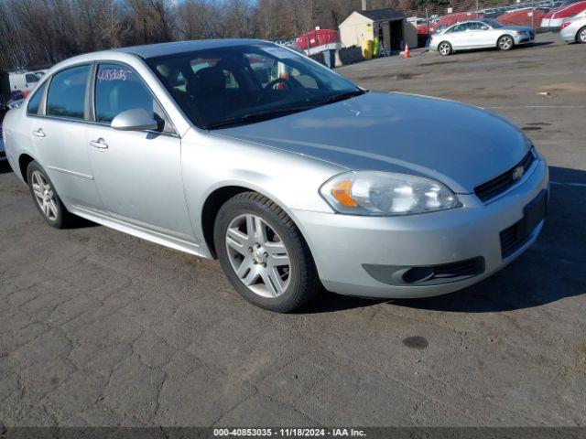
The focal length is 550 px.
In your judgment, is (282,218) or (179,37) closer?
(282,218)

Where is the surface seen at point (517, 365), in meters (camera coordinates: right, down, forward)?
(1.07, 0.70, 2.63)

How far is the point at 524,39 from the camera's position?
23969 mm

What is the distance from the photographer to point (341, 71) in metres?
26.5

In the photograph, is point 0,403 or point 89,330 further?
point 89,330

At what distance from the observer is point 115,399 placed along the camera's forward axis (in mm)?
2734

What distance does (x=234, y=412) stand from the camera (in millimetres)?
2545

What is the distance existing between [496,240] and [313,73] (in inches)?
88.8

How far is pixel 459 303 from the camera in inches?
127

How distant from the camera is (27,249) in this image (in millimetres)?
5016

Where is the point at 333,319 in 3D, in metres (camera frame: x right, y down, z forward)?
(0.24, 0.58, 3.22)

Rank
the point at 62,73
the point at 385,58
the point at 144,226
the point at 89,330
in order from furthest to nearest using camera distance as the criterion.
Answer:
the point at 385,58
the point at 62,73
the point at 144,226
the point at 89,330

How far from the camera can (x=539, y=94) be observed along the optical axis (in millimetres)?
10727

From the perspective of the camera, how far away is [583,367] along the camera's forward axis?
2553mm

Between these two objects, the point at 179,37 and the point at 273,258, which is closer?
the point at 273,258

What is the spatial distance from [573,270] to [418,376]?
4.81 feet

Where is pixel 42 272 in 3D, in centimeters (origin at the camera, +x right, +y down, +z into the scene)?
(-202, 42, 445)

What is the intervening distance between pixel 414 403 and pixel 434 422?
0.15 m

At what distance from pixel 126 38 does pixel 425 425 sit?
54.8 m

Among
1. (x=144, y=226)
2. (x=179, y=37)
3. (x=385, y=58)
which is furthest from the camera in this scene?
(x=179, y=37)

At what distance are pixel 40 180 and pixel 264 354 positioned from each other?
3436mm

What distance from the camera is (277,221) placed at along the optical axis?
3.02 m

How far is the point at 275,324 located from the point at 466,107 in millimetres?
2067
